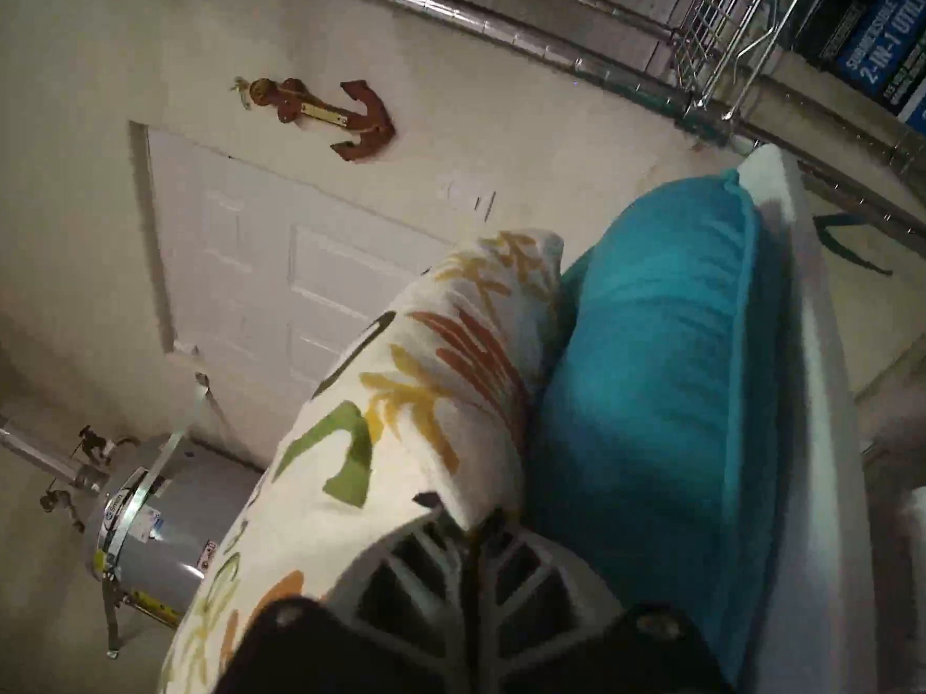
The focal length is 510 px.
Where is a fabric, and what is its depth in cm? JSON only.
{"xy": [651, 466], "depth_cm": 15.8}
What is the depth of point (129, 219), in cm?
132.2
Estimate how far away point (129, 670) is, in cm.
175.7
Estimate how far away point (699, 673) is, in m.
0.07
